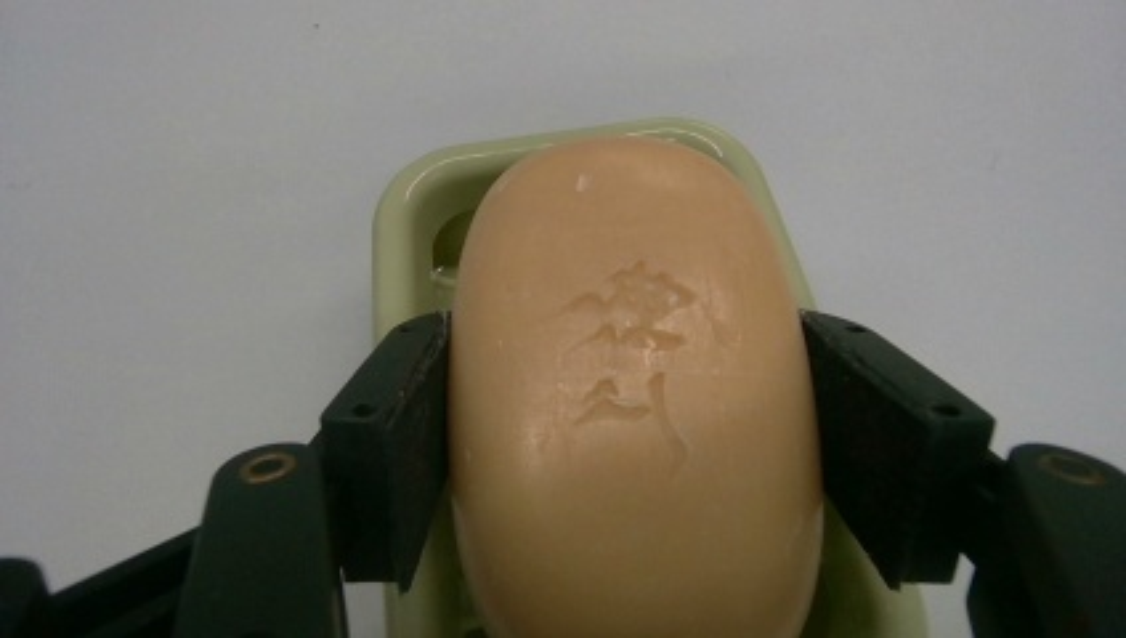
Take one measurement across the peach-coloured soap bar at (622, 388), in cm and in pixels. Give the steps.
Actual span ≈ 5.2 cm
Edges: (450, 388), (811, 388)
Span in the image = 811 − 450 = 361 px
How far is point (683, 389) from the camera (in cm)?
7.4
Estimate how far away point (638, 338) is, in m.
0.076
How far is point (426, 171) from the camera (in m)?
0.125
